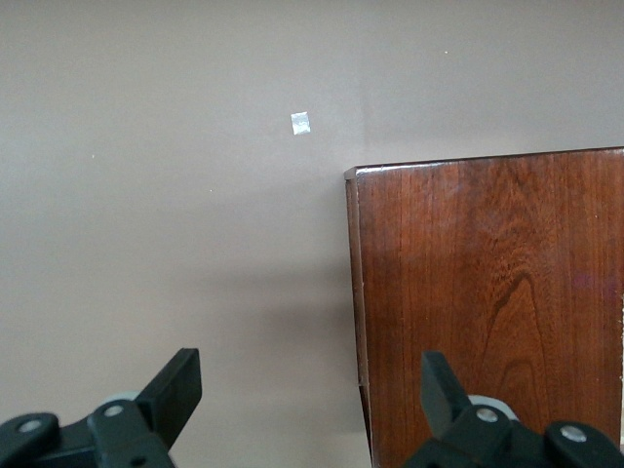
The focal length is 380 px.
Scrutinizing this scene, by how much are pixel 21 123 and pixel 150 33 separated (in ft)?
0.77

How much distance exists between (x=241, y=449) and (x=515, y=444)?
24.97 inches

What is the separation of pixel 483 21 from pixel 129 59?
1.660 ft

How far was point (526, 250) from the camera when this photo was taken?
360 mm

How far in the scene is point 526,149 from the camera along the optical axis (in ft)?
1.80

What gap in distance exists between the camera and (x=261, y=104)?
546 millimetres

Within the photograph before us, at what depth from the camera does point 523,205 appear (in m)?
0.35

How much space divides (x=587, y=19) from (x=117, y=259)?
767 mm

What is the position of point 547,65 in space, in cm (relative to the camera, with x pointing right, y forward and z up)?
(33.0, 53.1, 24.5)

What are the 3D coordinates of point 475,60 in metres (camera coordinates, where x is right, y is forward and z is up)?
(0.228, 0.532, 0.252)

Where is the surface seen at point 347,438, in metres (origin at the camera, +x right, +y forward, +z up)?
(0.054, 0.622, -0.331)

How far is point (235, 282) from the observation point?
587 millimetres

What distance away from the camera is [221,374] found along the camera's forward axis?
0.61 metres

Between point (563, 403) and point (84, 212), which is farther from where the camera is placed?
point (84, 212)

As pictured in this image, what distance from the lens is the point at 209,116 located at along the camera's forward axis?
55.0cm

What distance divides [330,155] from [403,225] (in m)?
0.23

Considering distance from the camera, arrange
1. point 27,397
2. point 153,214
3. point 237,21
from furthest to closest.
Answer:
point 27,397, point 153,214, point 237,21

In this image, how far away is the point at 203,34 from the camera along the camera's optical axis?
53.3cm

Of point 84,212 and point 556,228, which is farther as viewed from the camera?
point 84,212

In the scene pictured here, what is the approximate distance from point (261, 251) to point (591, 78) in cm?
53.6

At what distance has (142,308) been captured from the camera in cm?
59.7

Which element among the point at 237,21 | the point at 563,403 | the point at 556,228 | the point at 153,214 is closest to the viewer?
the point at 556,228

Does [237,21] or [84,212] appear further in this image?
[84,212]
